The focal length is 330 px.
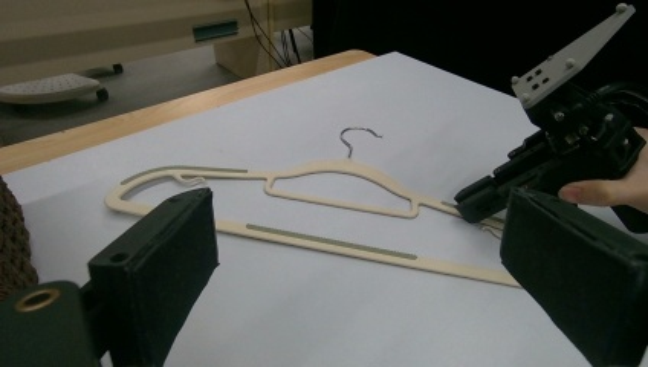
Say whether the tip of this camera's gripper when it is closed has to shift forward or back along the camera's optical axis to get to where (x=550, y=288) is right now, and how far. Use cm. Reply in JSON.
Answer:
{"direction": "back", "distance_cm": 3.4}

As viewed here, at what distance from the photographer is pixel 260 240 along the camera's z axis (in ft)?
0.941

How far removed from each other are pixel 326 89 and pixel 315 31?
116.6 cm

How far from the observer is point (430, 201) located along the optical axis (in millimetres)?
332

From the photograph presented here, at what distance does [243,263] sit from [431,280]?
15.2cm

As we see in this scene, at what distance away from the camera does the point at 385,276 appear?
0.875ft

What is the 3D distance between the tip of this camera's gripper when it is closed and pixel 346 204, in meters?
0.213

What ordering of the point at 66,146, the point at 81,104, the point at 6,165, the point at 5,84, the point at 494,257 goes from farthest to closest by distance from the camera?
the point at 81,104
the point at 5,84
the point at 66,146
the point at 6,165
the point at 494,257

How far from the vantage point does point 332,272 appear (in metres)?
0.267

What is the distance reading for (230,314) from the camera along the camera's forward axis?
23.5 centimetres

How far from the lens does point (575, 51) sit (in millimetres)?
238

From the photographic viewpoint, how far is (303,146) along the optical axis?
1.313 feet

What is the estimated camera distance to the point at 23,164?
36.7cm

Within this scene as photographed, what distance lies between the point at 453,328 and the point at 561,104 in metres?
0.180

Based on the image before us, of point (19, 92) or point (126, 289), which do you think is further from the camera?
point (19, 92)

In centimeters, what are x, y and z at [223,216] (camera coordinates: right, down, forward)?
(-9.3, 3.0, 30.6)

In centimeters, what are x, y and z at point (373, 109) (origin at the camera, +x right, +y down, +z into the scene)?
(7.1, -10.7, 47.9)

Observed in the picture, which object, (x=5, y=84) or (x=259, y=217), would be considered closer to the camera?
(x=259, y=217)

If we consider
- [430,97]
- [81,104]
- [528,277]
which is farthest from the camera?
[81,104]

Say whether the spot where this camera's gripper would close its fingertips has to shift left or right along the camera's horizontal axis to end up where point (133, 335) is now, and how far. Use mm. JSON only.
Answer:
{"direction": "left", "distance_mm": 46}

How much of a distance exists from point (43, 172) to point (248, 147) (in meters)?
0.209

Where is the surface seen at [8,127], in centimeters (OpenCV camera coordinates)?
(-138.7, -24.5, 144.6)

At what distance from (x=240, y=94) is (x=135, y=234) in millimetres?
502

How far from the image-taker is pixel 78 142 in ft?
1.347

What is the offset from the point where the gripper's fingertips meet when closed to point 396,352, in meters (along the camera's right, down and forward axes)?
(0.039, 0.106, 0.107)

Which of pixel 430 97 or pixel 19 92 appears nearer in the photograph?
pixel 430 97

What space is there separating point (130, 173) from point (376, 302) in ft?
0.911
